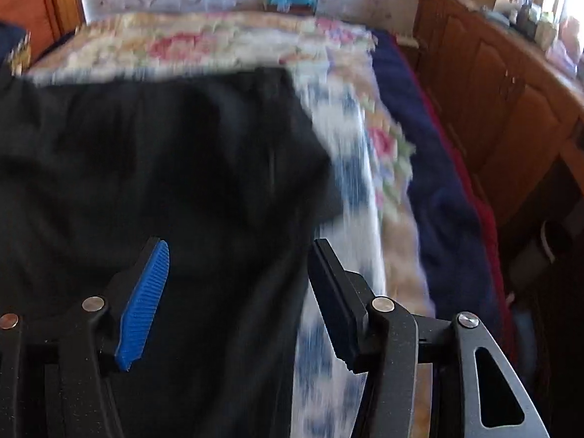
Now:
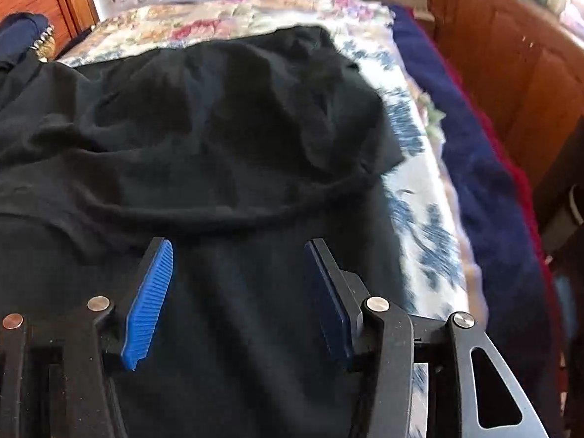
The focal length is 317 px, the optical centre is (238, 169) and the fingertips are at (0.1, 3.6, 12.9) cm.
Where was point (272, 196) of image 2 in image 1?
[207, 245]
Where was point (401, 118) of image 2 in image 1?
[348, 169]
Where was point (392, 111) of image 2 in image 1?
[339, 162]
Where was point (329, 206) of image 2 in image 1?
[259, 260]
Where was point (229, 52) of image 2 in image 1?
[183, 95]
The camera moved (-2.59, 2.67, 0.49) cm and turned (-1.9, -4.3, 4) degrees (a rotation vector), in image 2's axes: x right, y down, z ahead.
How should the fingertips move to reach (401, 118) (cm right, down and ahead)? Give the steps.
In image 1: (348, 169)
Lens distortion: too large to triangulate
Depth ~ 24.2 cm
Right of the camera ~ 13.9 cm
Down from the camera ~ -4.4 cm
Offset = (right, down, depth) - fingertips = (13.9, -4.4, 24.2) - (0.1, 3.6, 12.9) = (13.8, -8.0, 11.3) cm
Would closing now pinch that exact spot? no
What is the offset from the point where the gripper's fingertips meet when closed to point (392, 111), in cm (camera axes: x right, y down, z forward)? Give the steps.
In image 1: (339, 162)
Lens distortion: too large to triangulate
Depth ~ 24.5 cm
Right of the camera ~ 13.2 cm
Down from the camera ~ -5.0 cm
Offset = (right, down, depth) - fingertips = (13.2, -5.0, 24.5) - (0.1, 3.6, 12.9) = (13.1, -8.6, 11.6) cm
Would closing now pinch that exact spot? no
